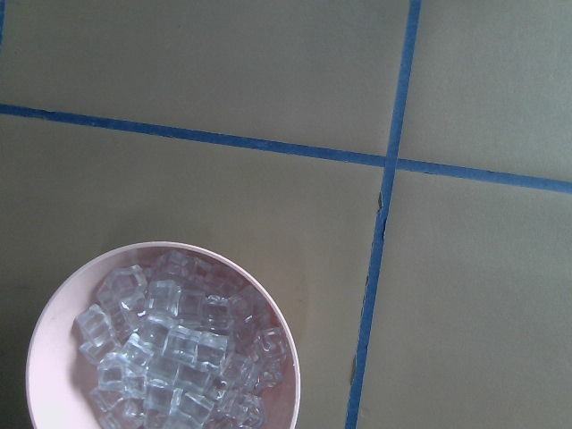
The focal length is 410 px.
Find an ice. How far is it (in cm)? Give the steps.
Pixel: (164, 292)
Opposite edges: (161, 311), (166, 278)
Size in pixels = sqrt((166 - 161)^2 + (311 - 278)^2) = 33 px
True size: about 2.6 cm
Depth = focal length * true size / size in pixels = 410 * 2.6 / 33 = 32.3 cm
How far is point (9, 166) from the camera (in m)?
0.412
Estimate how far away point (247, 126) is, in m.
0.395
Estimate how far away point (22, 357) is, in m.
0.406
